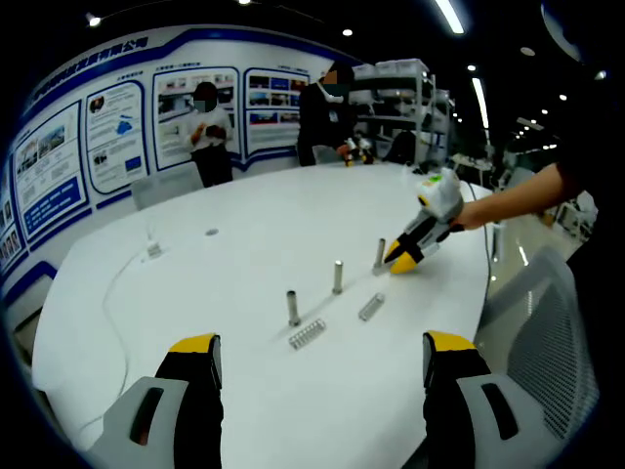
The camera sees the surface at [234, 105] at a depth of 1746 mm.
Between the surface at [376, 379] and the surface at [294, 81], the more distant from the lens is the surface at [294, 81].
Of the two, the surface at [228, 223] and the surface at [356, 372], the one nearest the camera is the surface at [356, 372].
